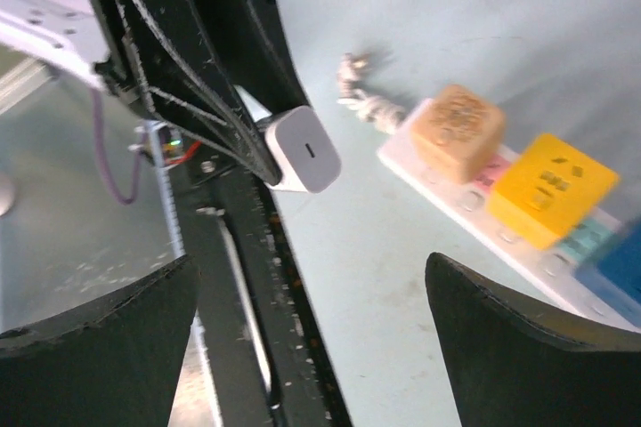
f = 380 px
Prompt: Let's figure out how wide the white plug at x=303, y=150 is.
Response: 3.3 centimeters.

Prompt: What's the distance to the power strip at x=544, y=267 from the camera position?
Response: 31.1 centimeters.

